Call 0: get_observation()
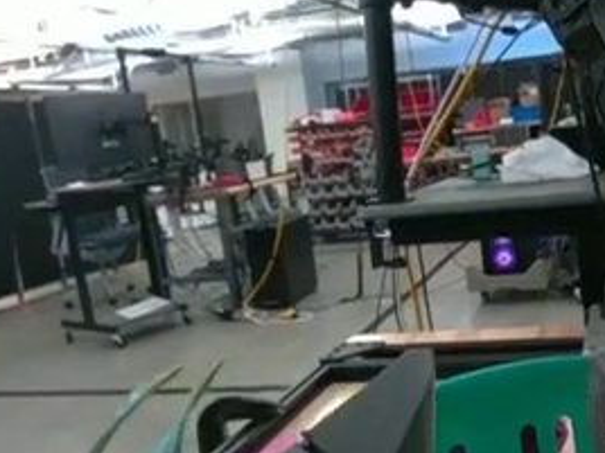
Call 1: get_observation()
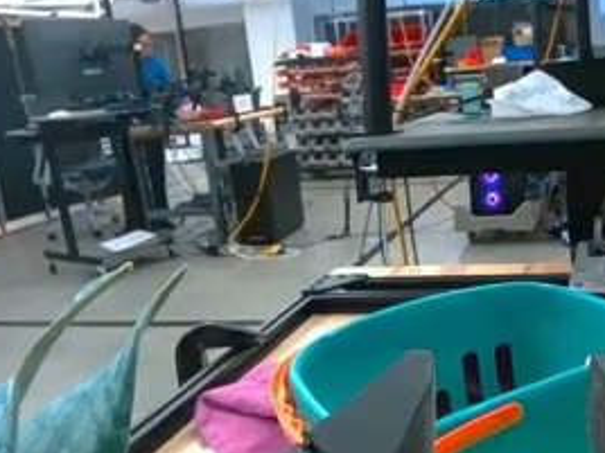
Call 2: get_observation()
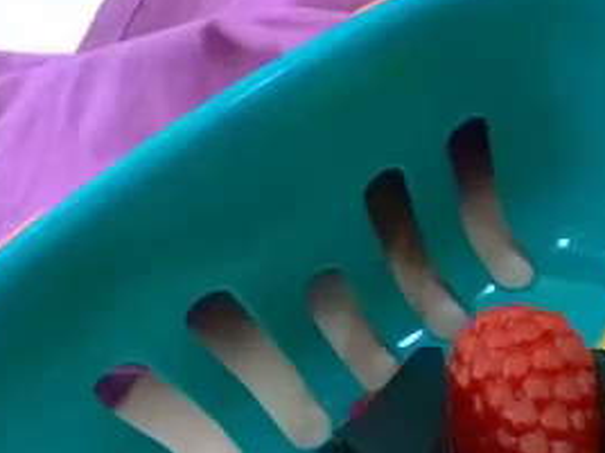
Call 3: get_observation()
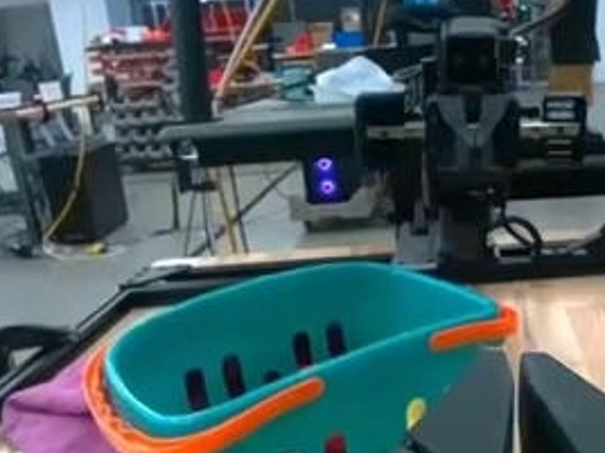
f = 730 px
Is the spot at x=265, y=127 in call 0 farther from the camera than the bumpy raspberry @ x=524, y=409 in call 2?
Yes.
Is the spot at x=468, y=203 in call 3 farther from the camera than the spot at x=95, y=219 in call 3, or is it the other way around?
The spot at x=95, y=219 in call 3.
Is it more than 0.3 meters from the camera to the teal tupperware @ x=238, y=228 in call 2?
No.
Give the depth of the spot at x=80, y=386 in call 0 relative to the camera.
Approx. 3.50 meters.
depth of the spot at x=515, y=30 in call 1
Approx. 4.47 meters.
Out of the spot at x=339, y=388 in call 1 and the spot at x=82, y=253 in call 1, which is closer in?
The spot at x=339, y=388 in call 1.
